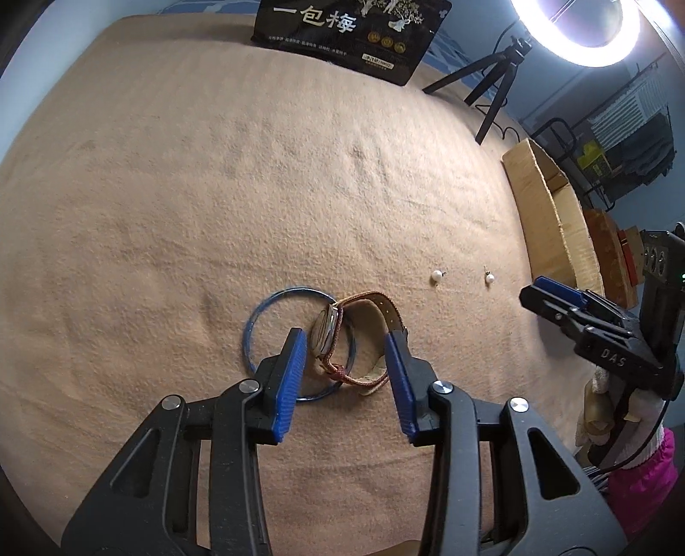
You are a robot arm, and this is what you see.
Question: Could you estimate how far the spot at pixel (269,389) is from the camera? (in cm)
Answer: 7.6 cm

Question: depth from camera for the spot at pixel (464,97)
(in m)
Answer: 0.412 m

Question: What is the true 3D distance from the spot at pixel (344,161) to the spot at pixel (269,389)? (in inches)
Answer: 7.6 in

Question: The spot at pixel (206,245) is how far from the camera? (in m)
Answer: 0.150 m

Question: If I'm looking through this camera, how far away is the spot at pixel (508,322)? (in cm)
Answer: 22.9 cm

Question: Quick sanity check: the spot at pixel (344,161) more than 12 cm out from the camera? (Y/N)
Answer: Y

